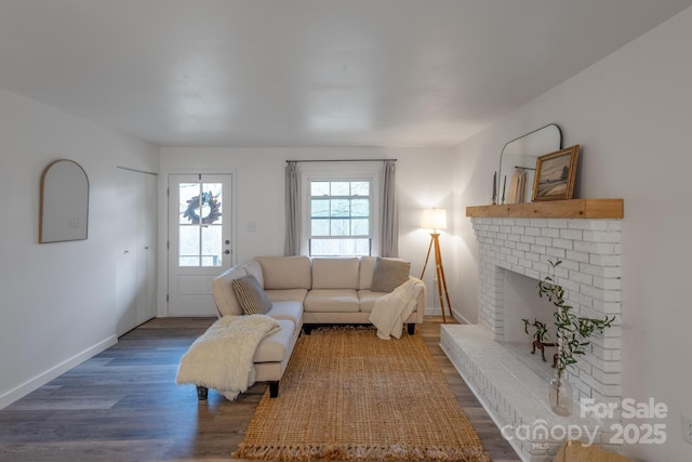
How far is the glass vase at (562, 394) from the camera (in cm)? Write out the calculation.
Endpoints: (559, 371), (561, 416)
True size ≈ 27.9 cm
Size in the image = sqrt((561 - 559)^2 + (416 - 371)^2) = 45 px
Focal length ≈ 320 px
Distance = focal length * true size / size in the image = 320 * 27.9 / 45 = 198.4 cm
